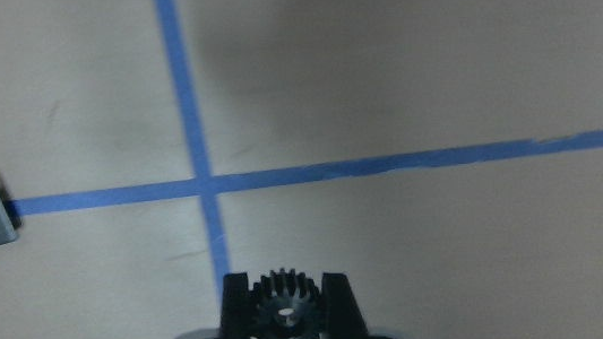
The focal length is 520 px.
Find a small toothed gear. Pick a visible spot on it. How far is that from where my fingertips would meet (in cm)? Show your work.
Where the fingertips would meet: pixel (284, 306), depth ≈ 16.0 cm
Small toothed gear: pixel (287, 313), depth ≈ 13.6 cm
Ahead = object depth − fingertip depth = 13.6 − 16.0 = -2.4 cm
Right of the fingertips ≈ -0.1 cm
Down from the fingertips ≈ -0.7 cm
Total distance = √(ahead² + right² + down²) = √((-2.4)² + (-0.1)² + (-0.7)²) = 2.5 cm
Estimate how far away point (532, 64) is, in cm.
26.8
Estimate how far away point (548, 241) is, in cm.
29.7
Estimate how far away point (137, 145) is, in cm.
27.7
